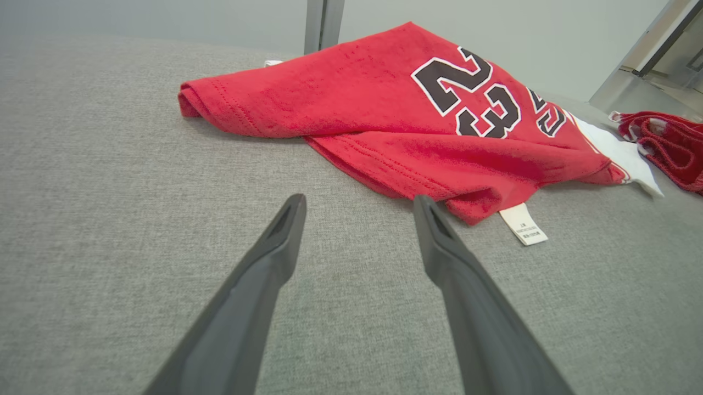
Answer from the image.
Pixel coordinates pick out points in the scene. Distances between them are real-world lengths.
Distance (pixel (192, 187), pixel (322, 299)) = 0.103 m.
farthest of pixel (322, 299) and pixel (192, 187) = Pixel (192, 187).
pixel (540, 57) distance from viewpoint = 0.758 m.
pixel (370, 327) or pixel (351, 90) nearer camera = Pixel (370, 327).
pixel (256, 308) z distance from camera = 0.067 m.
pixel (438, 340) camera depth = 0.134 m.
